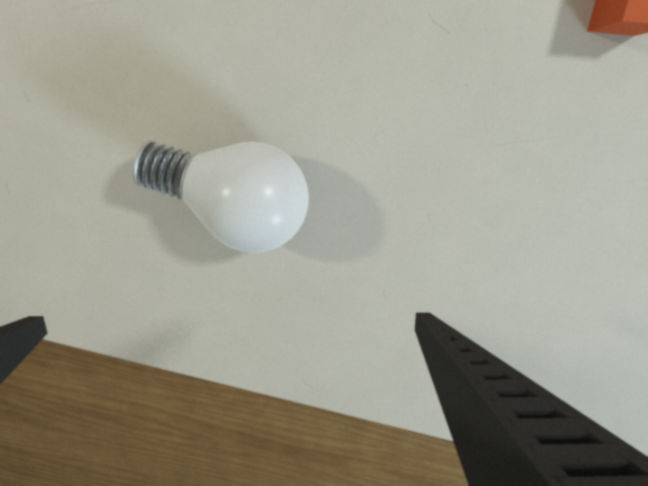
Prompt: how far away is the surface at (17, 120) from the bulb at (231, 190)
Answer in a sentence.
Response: The real-world distance between the bulb at (231, 190) and the surface at (17, 120) is approximately 0.151 m.

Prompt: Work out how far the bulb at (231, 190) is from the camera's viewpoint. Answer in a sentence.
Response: In this image, the depth of the bulb at (231, 190) is roughly 0.179 m.

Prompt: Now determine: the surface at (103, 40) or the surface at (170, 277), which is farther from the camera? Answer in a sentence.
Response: Seen from the camera, of the surface at (103, 40) and the surface at (170, 277) the further one is the surface at (170, 277).

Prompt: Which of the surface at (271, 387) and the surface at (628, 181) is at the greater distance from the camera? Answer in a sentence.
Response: Looking at the surface at (271, 387) and the surface at (628, 181), the one further back is the surface at (271, 387).

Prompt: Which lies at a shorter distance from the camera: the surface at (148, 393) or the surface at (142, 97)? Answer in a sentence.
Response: Between the surface at (142, 97) and the surface at (148, 393), the nearer to the camera turns out to be the surface at (142, 97).

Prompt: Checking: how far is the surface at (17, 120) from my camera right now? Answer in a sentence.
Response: The surface at (17, 120) appears at a camera distance of 0.224 m.

